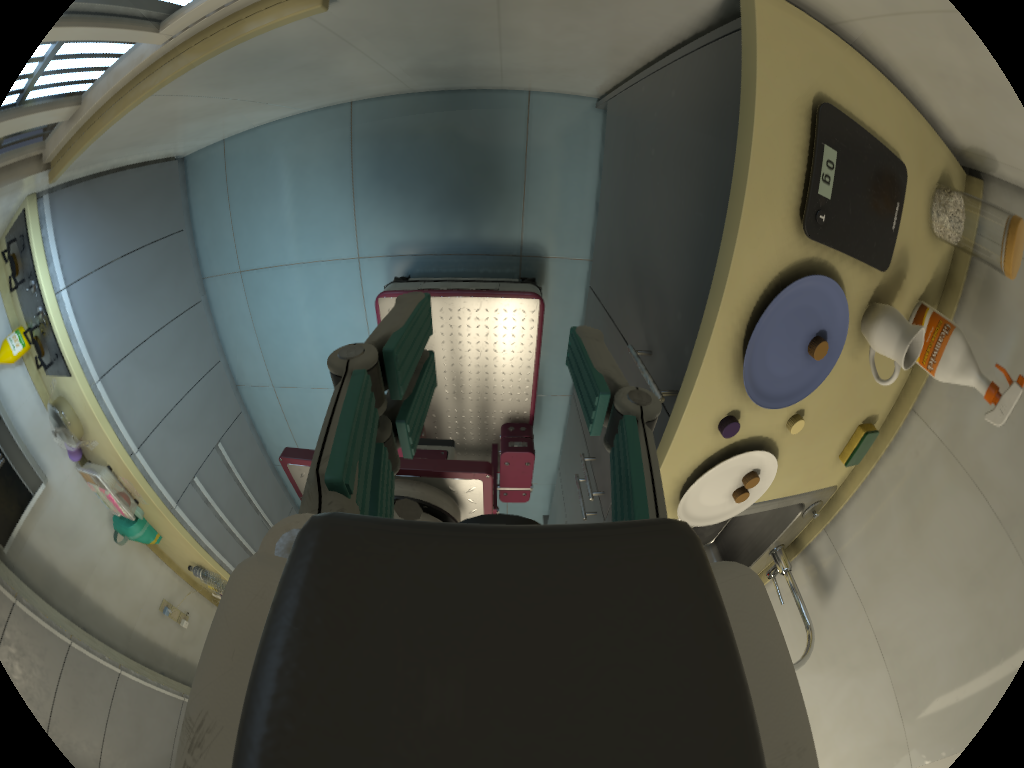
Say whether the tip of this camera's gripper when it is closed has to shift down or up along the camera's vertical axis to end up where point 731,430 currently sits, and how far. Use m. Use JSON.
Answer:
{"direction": "down", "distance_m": 0.073}

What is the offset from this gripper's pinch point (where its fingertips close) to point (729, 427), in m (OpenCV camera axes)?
(0.305, 0.068, 0.286)

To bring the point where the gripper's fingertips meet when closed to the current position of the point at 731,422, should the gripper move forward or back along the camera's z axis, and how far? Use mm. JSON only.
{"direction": "forward", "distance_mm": 282}

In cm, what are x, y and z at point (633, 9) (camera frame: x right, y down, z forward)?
(17.8, -55.0, 27.8)

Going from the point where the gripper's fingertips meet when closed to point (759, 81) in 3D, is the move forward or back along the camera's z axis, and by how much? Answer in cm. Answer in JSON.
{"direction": "forward", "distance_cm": 5.9}

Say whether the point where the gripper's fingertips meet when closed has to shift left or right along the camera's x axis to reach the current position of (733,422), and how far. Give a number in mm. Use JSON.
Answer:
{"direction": "right", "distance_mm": 308}

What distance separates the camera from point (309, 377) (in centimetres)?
145.4

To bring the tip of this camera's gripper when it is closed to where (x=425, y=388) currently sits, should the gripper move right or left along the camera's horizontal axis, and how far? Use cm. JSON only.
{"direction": "left", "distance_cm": 3.0}

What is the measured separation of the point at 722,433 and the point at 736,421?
0.086 feet

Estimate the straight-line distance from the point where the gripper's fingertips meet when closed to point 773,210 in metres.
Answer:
0.363

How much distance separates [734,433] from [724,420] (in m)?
0.028

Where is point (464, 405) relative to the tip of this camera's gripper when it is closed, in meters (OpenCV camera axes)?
(-0.166, 0.085, 1.118)

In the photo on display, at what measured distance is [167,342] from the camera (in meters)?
0.910

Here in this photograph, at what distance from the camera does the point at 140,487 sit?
73.9cm

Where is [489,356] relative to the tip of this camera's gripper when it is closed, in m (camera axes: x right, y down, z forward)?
(-0.069, -0.082, 1.007)

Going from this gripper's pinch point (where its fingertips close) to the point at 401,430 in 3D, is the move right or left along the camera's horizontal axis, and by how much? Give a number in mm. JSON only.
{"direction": "left", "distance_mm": 32}

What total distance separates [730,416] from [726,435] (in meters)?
0.027

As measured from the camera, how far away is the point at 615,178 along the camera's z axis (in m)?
0.775

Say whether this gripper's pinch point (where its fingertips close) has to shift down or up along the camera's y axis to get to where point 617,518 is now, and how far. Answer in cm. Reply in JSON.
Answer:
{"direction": "down", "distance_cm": 4.1}

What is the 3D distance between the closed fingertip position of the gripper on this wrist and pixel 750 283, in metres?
0.346
